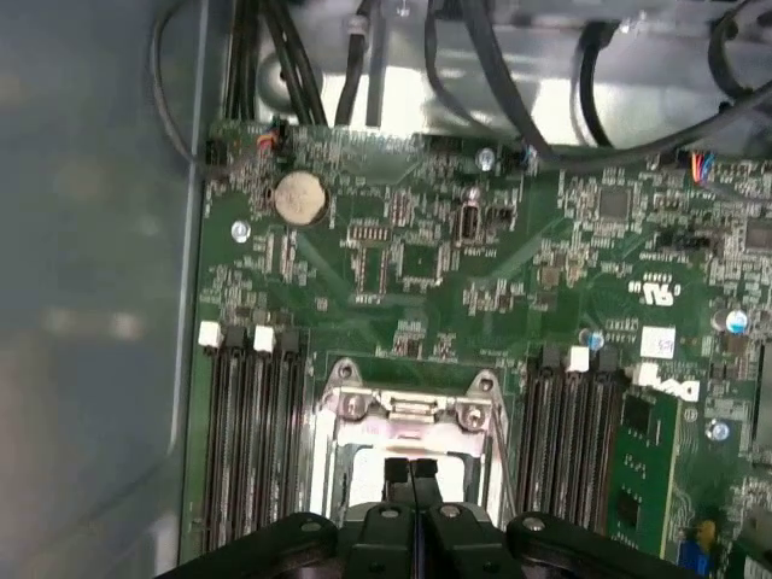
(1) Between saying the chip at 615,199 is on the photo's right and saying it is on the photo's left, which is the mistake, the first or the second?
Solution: the second
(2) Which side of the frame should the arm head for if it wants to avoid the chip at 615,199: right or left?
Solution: left
